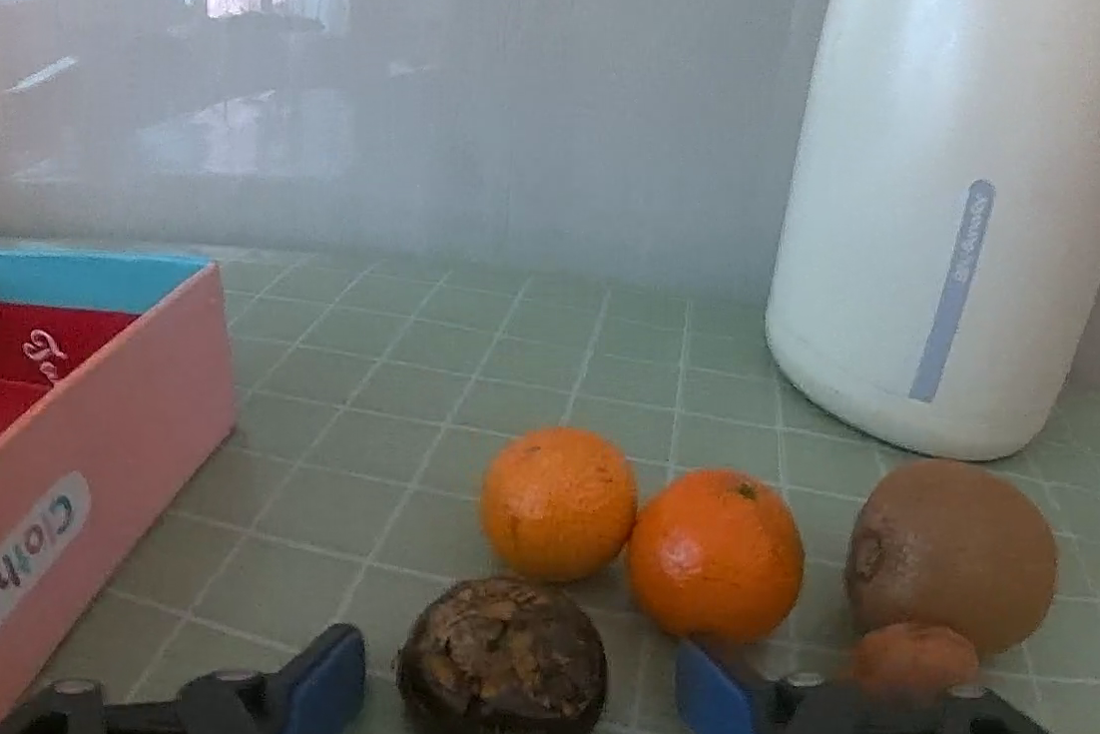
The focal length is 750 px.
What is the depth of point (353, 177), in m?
0.379
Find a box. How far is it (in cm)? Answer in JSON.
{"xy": [43, 509], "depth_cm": 14.6}
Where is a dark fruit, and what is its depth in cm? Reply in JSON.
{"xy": [501, 666], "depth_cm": 14.0}
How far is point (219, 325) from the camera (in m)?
0.213
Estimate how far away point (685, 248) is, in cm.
35.6
